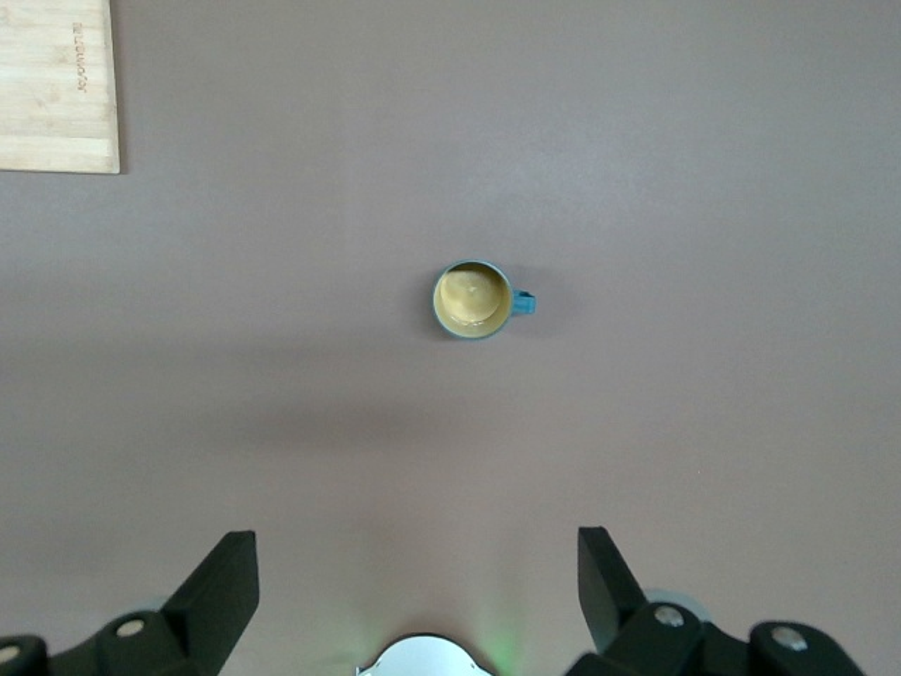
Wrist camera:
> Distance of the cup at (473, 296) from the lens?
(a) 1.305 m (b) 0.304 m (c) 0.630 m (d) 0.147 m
c
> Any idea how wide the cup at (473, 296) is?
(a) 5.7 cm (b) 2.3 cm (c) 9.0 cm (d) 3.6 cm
c
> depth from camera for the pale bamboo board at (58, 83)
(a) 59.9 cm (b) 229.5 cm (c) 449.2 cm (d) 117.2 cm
a
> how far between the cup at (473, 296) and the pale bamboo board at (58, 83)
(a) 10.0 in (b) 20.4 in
b
